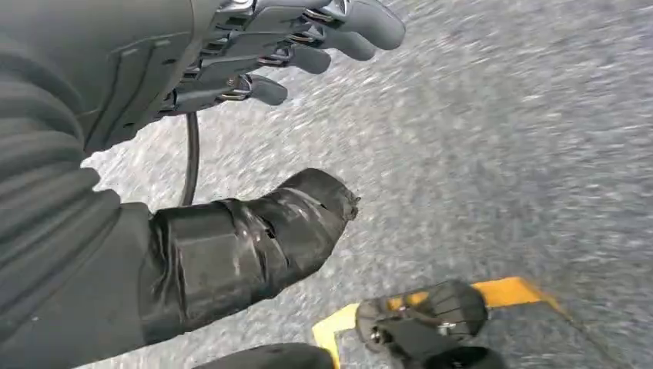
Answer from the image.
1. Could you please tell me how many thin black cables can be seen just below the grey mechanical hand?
One cable
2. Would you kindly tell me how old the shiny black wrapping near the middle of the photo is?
I'm afraid the photo can't show how old the black wrapping is.
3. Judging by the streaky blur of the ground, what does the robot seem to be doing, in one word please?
Moving
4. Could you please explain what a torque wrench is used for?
A torque wrench is used to tighten bolts or nuts to a specific torque.
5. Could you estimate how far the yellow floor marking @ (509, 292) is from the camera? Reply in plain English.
The depth is 33.4 cm.
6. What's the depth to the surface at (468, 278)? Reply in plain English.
Its depth is about 34.5 cm.
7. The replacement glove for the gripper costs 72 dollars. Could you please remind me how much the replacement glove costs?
72 dollars
